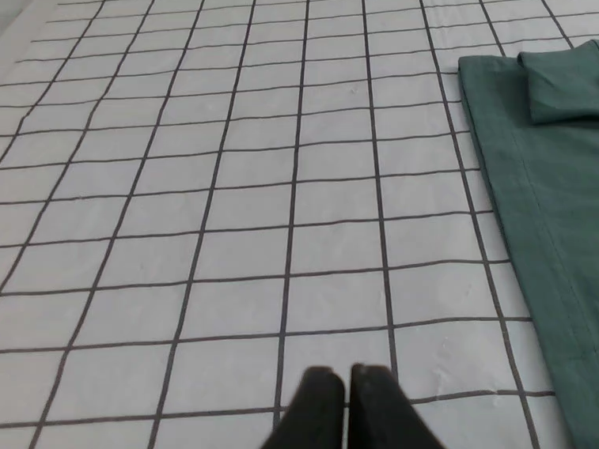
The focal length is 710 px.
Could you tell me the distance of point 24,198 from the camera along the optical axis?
0.431m

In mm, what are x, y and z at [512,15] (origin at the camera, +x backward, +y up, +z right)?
(-552, 162, 165)

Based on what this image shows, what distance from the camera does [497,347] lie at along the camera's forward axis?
0.293 metres

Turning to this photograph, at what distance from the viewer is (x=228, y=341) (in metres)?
0.316

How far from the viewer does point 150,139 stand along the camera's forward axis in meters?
0.469

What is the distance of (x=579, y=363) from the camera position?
0.920 feet

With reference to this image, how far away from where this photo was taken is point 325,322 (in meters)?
0.318

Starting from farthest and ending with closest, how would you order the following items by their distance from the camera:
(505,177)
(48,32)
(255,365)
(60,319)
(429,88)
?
1. (48,32)
2. (429,88)
3. (505,177)
4. (60,319)
5. (255,365)

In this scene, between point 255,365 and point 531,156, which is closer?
point 255,365

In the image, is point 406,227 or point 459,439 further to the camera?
point 406,227

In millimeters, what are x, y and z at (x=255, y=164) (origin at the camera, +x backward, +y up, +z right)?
(-431, 36, -27)

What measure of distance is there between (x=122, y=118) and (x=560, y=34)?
319mm

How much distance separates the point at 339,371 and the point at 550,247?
0.400 feet

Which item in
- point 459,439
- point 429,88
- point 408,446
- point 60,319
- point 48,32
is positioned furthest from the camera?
point 48,32

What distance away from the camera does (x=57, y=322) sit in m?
0.341

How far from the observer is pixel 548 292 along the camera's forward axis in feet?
1.025

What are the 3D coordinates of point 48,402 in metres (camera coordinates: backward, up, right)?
(-0.302, -0.074, -0.104)

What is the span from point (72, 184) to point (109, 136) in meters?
0.056

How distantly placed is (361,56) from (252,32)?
0.108 metres

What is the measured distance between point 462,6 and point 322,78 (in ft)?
0.501

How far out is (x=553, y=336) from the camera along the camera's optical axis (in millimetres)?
292

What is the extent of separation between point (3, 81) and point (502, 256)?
1.361 ft

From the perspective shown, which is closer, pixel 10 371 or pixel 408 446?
pixel 408 446
